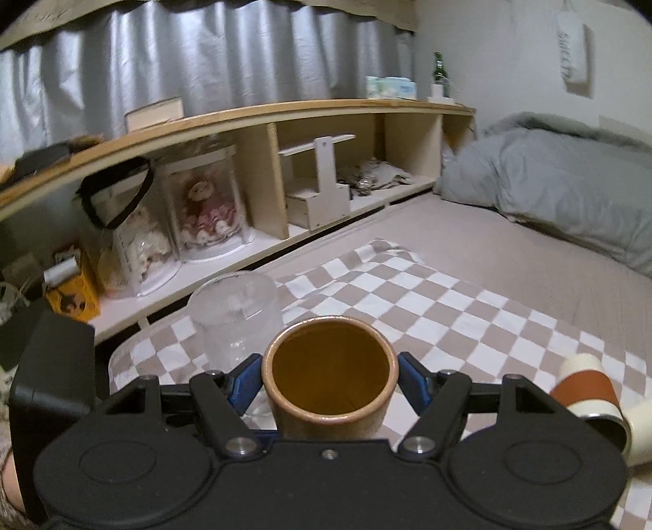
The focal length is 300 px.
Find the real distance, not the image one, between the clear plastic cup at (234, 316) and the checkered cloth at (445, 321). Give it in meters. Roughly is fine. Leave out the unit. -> 0.26
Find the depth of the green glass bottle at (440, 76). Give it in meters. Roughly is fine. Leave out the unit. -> 1.06
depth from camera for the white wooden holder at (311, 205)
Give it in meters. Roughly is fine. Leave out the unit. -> 0.65
